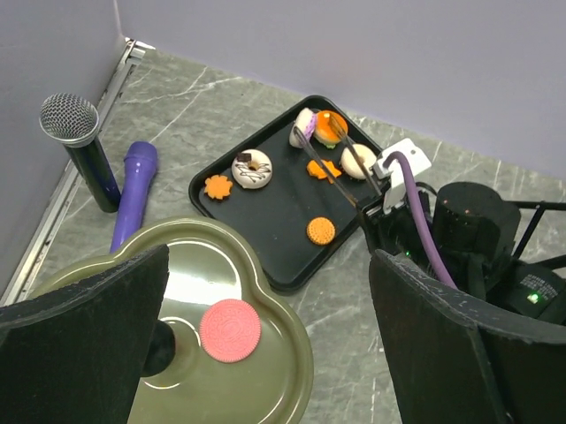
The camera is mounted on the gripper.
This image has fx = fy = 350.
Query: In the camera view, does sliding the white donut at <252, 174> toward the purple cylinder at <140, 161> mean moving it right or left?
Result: left
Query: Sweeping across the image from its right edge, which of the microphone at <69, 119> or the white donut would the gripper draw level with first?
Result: the white donut
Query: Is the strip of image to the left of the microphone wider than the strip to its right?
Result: no
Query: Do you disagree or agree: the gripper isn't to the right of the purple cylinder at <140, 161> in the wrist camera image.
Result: disagree
